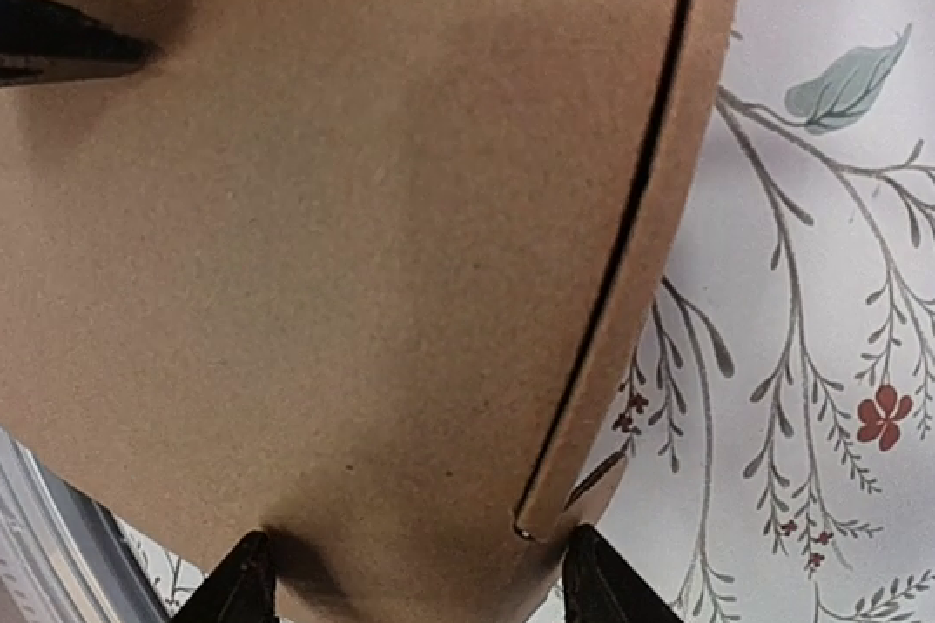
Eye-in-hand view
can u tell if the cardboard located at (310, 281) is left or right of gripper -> Left
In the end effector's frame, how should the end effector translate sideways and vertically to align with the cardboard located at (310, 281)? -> 1.4 cm to the left, 5.2 cm up
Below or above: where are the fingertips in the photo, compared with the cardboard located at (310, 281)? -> Below
